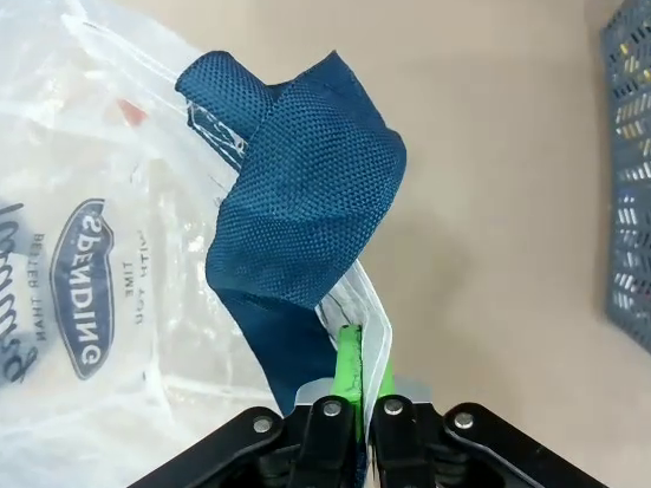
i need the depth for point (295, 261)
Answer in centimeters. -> 11.8cm
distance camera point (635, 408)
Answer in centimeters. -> 30.8cm
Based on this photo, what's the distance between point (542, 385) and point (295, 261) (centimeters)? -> 31.0cm
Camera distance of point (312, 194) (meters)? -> 0.108m
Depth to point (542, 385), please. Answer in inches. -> 12.8in
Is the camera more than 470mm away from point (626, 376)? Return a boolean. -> False
